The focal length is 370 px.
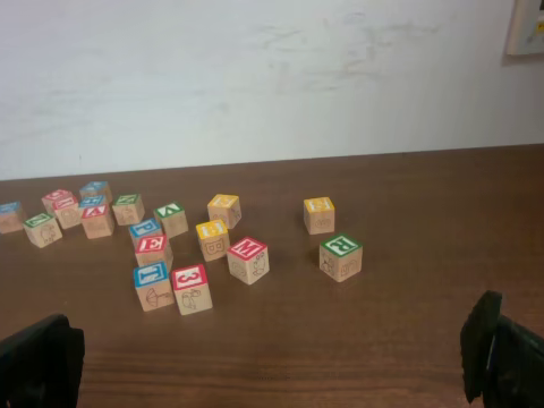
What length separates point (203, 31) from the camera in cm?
52.6

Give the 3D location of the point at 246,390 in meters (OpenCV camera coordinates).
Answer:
(-0.019, 0.135, 0.265)

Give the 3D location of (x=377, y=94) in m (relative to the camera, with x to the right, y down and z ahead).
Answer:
(0.163, -0.169, 0.573)

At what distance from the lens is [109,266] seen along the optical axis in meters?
0.403

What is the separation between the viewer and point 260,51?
54.0 centimetres

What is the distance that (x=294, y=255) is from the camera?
1.311 ft

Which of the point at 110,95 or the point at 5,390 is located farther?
the point at 110,95

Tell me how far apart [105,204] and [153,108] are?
197mm

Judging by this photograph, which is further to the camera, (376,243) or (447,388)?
(376,243)

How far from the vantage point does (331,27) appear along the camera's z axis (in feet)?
1.722

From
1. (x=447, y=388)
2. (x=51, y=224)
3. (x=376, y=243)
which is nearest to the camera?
(x=447, y=388)

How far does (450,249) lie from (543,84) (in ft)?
1.192

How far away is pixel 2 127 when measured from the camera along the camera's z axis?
1.965ft

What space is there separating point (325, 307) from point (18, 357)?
0.287 m

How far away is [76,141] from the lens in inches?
24.10

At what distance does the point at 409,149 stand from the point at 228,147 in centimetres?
30.2

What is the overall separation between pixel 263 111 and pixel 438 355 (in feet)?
1.392

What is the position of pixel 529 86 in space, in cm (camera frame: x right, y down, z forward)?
(38.8, -17.7, 56.9)

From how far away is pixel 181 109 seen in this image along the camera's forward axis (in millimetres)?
584

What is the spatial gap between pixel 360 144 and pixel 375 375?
41.8 cm

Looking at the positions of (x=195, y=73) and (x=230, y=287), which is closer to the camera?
(x=230, y=287)

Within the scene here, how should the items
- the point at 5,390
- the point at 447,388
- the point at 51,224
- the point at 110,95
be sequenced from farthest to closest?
the point at 110,95
the point at 51,224
the point at 447,388
the point at 5,390

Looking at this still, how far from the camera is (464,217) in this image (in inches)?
17.43
